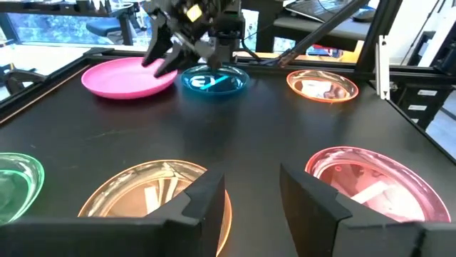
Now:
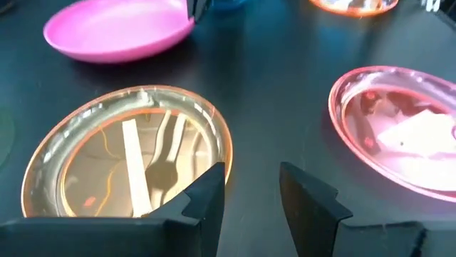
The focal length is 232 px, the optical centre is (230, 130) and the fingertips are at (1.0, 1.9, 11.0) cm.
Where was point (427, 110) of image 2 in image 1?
[380, 178]
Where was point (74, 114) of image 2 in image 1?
[114, 178]
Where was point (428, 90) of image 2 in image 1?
[378, 164]
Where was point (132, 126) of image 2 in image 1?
[153, 191]
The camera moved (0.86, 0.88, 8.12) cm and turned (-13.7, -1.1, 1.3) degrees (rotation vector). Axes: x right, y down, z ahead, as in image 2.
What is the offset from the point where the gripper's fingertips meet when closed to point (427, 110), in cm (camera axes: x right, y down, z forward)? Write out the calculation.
In image 1: (380, 178)
Lens distortion: small
With the camera's turn undone = (380, 178) rotated by (13.7, 1.1, -1.3) degrees = (384, 119)
Disparity in x = 384 − 427 = -43 px
Pixels from centre = 384 − 230 = 154 px
Depth = (focal length × move right − pixels from centre × move ahead) ÷ disparity = (232 × 0.86 − 154 × 8.12) ÷ (-43) = (199.52 − 1250.48) ÷ (-43) = -1050.96 ÷ (-43) = 24.4 cm
Right of the camera ≈ 21.1 cm
Down from the camera ≈ -2.2 cm
Offset = (right, down, depth) − fingertips = (21.1, -2.2, 24.4) − (1.0, 1.9, 11.0) = (20.1, -4.1, 13.4) cm
If I closed now, would that point be between the fingertips? no
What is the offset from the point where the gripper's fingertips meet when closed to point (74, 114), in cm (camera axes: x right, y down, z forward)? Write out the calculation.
In image 1: (114, 178)
Lens distortion: small
With the camera's turn undone = (114, 178) rotated by (13.7, 1.1, -1.3) degrees = (122, 124)
Disparity in x = 122 − 74 = 48 px
Pixels from centre = 122 − 230 = -108 px
Depth = (focal length × move right − pixels from centre × move ahead) ÷ disparity = (232 × 0.86 − (-108) × 8.12) ÷ 48 = (199.52 − (-876.96)) ÷ 48 = 1076.48 ÷ 48 = 22.4 cm
Right of the camera ≈ -15.2 cm
Down from the camera ≈ -1.6 cm
Offset = (right, down, depth) − fingertips = (-15.2, -1.6, 22.4) − (1.0, 1.9, 11.0) = (-16.2, -3.5, 11.4) cm
If I closed now, would that point be between the fingertips? no
